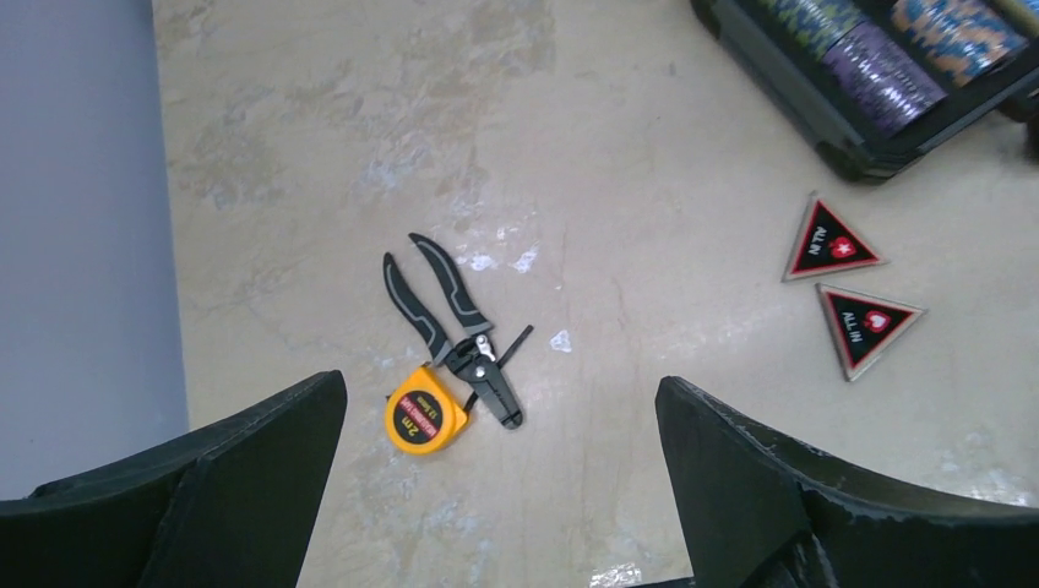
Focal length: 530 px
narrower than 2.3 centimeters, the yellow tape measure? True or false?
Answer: false
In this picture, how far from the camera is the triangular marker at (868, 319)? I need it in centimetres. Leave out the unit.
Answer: 35.9
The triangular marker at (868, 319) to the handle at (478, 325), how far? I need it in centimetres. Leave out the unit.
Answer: 27.6
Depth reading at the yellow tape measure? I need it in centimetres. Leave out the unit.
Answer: 39.8
